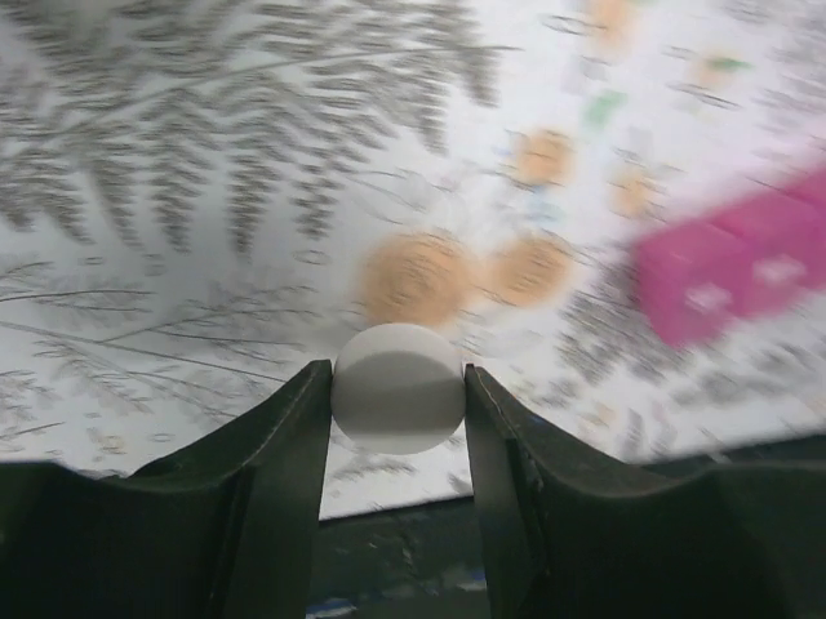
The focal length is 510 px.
> To grasp the white round cap, what opening width is needed? Report lengths in centimeters.
Somewhere near 3.6 cm.
